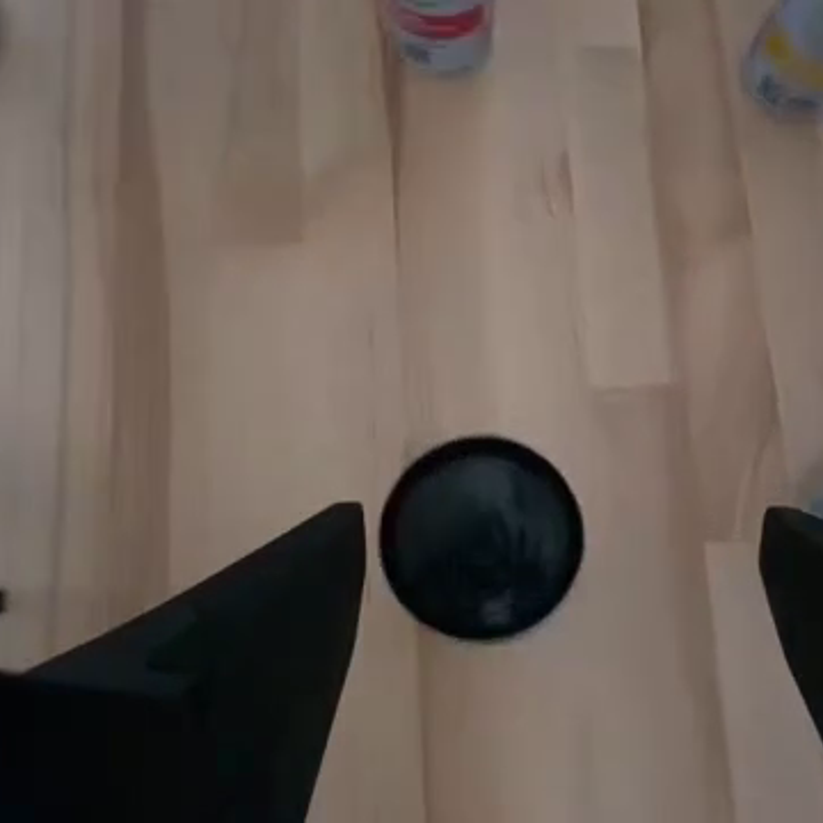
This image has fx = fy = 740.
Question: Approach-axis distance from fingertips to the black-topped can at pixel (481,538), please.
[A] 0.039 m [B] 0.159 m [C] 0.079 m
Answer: C

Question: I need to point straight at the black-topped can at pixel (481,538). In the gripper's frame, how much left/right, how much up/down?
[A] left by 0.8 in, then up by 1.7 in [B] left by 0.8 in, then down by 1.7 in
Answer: B

